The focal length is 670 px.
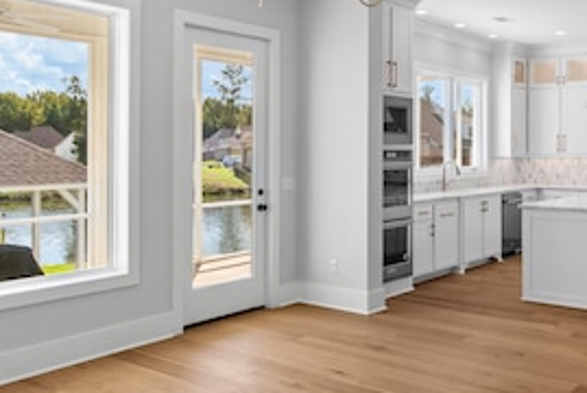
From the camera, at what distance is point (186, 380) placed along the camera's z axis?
4010 millimetres

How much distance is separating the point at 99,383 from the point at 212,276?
1.43 m

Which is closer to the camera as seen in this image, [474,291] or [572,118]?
[474,291]

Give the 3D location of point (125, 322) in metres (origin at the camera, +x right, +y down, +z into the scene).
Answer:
(-1.05, 0.81, 4.70)

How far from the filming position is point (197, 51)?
5066 millimetres

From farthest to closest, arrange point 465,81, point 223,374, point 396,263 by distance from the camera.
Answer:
point 465,81, point 396,263, point 223,374

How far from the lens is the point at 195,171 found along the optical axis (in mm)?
5088

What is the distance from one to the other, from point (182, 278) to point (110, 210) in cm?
71

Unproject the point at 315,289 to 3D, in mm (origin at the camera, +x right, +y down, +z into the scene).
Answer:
(219, 779, 5781)

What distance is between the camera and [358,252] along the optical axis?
215 inches

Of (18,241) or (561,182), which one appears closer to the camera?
(18,241)

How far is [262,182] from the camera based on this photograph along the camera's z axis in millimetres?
5594

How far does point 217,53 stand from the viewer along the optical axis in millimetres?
5205

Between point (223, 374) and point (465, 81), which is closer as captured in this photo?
point (223, 374)

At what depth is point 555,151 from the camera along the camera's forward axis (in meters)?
8.40

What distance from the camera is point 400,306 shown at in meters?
5.63

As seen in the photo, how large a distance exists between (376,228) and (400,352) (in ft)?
4.50

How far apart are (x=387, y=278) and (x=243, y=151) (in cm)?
164

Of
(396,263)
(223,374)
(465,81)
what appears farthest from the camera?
(465,81)

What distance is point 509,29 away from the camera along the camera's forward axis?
7.46m

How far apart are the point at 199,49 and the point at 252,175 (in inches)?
43.0

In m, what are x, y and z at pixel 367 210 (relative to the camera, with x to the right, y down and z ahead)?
(0.62, 0.11, 5.38)

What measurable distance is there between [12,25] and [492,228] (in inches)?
210
